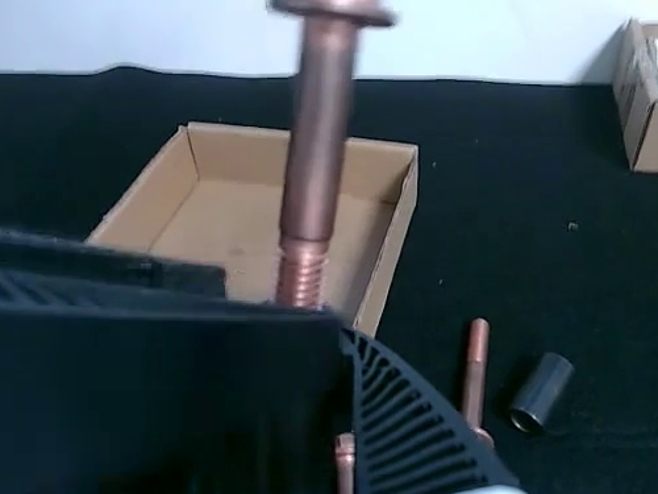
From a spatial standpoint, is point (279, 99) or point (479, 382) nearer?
point (479, 382)

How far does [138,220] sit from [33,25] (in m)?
0.293

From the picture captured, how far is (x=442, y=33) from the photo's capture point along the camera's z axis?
1.490ft

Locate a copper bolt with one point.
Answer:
(320, 125)

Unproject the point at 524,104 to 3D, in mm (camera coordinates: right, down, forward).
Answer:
(148, -108, 459)

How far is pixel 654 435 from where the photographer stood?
263 millimetres

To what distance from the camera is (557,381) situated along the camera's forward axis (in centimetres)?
27.4

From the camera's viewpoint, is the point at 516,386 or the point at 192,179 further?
the point at 192,179

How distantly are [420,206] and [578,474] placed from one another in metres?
0.184

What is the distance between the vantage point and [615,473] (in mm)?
253

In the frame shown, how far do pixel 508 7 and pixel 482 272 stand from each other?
211 millimetres

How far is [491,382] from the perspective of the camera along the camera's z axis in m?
0.288

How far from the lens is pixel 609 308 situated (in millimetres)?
313

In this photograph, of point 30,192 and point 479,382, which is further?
point 30,192

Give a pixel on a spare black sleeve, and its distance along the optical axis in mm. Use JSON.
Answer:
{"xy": [542, 393], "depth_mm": 269}

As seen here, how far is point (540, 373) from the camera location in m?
0.277

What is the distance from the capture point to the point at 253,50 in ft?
1.632

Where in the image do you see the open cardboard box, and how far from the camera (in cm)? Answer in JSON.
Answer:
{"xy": [395, 231], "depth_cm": 33.6}

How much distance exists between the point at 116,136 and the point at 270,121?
0.127 m

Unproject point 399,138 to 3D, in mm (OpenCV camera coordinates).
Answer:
(52, -80, 444)
